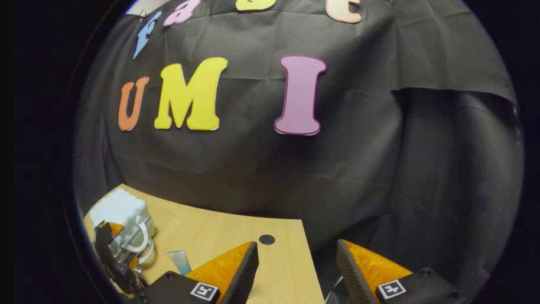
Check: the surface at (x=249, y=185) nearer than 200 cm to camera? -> yes
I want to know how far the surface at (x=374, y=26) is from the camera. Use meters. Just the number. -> 0.556
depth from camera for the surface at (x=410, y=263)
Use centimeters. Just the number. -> 43.0
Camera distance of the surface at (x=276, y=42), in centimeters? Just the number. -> 60.5
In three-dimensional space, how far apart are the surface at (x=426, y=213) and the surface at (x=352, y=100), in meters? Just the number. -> 0.558
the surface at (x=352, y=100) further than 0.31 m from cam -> yes
